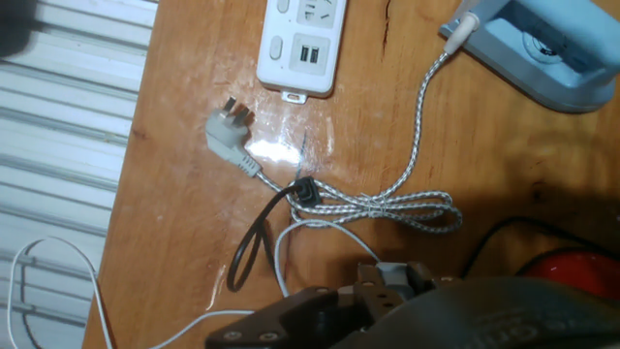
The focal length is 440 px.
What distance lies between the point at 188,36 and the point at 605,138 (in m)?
0.41

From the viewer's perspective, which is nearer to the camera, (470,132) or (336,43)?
(336,43)

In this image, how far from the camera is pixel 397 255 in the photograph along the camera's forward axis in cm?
42.5

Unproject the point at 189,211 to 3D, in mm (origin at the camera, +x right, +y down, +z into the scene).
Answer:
(-123, 34, 427)

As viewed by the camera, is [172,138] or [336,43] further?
[172,138]

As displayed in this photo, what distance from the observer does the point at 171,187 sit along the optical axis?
0.43 metres

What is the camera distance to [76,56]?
0.43m

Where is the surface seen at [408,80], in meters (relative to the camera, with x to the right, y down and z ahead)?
(0.089, -0.092, 0.425)

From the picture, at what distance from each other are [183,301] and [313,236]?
0.463 ft

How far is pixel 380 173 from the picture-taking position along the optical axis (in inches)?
16.76

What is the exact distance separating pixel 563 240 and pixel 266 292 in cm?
29.1

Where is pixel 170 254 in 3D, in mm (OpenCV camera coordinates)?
(-141, 76, 427)

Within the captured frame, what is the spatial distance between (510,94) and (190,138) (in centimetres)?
31.2

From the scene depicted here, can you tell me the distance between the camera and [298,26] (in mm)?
395

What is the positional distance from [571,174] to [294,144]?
0.882 feet

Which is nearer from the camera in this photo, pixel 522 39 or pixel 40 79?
pixel 522 39

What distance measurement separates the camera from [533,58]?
0.38 metres

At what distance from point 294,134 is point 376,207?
0.347 feet

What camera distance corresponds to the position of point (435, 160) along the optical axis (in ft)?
1.40

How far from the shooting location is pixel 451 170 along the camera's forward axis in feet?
1.40

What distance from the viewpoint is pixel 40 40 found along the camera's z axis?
16.85 inches
